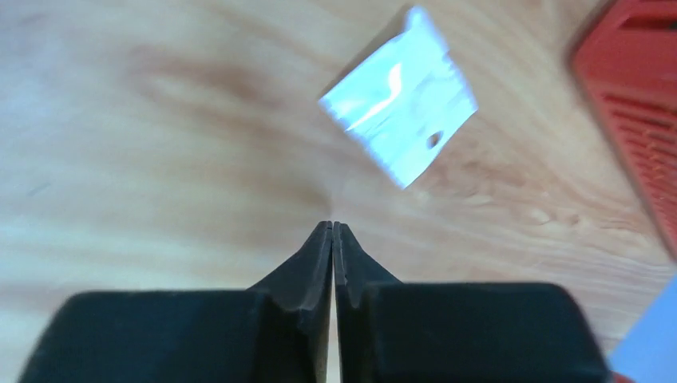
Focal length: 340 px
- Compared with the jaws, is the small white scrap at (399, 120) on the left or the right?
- Right
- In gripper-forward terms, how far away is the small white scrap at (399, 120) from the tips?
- Approx. 0.037 meters
